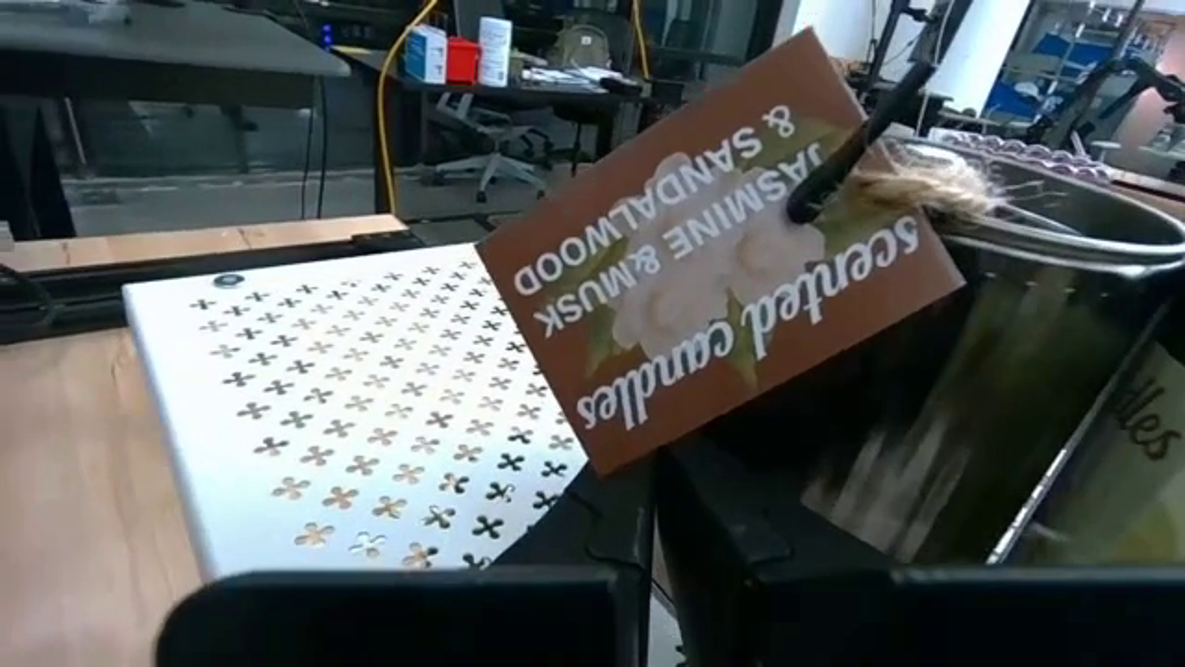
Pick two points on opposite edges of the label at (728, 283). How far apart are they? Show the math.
True span: about 4.1 cm
Edge pixels: (646, 132), (782, 381)
Span in pixels = sqrt((782 - 646)^2 + (381 - 132)^2) = 284 px
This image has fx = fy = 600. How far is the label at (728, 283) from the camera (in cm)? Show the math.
Distance from the camera = focal length * true span / span in pixels = 600 * 4.1 / 284 = 8.7 cm
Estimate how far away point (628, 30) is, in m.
3.453
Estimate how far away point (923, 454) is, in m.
0.096
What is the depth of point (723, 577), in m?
0.066
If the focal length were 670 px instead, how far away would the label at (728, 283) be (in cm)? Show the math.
Distance from the camera = focal length * true span / span in pixels = 670 * 4.1 / 284 = 9.7 cm
